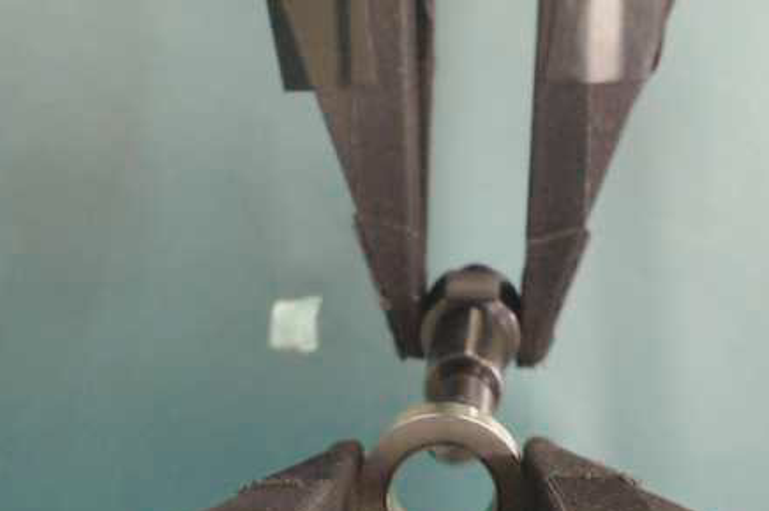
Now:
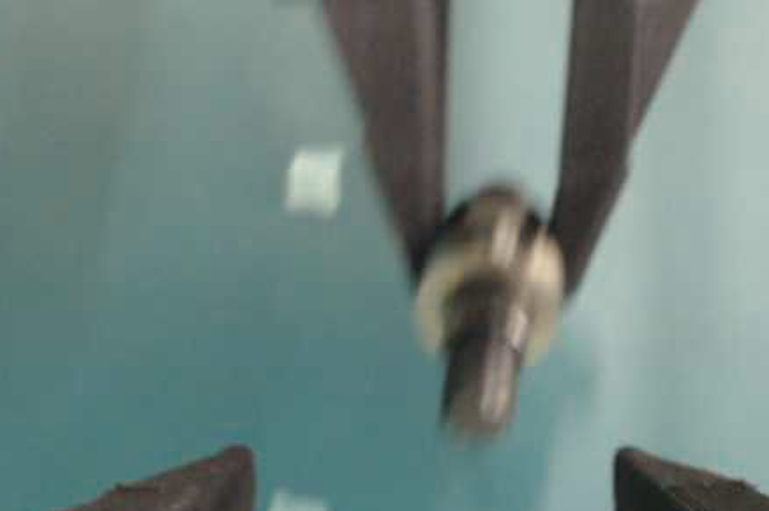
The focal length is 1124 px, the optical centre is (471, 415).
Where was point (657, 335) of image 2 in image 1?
[620, 433]
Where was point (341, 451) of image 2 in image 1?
out of view
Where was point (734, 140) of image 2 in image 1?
[686, 257]
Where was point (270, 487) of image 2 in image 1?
out of view
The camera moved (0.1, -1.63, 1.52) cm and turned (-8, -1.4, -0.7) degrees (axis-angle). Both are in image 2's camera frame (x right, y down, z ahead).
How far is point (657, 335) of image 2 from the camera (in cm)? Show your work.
Same point in image 1: (620, 433)
Lens distortion: small
Without the rotation = (620, 433) rotated by (8, 1.4, 0.7) degrees = (650, 277)
Disparity in y = 277 − 335 = -58 px
Pixels from centre = 277 − 415 = -138 px
Depth = (focal length × move down − pixels from centre × move ahead) ÷ disparity = (1124 × (-1.63) − (-138) × 1.52) ÷ (-58) = (-1832.12 − (-209.76)) ÷ (-58) = -1622.36 ÷ (-58) = 28.0 cm
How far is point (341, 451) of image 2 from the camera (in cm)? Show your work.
Same point in image 1: out of view, so can't triangulate
Depth by eye ≈ 26.3 cm
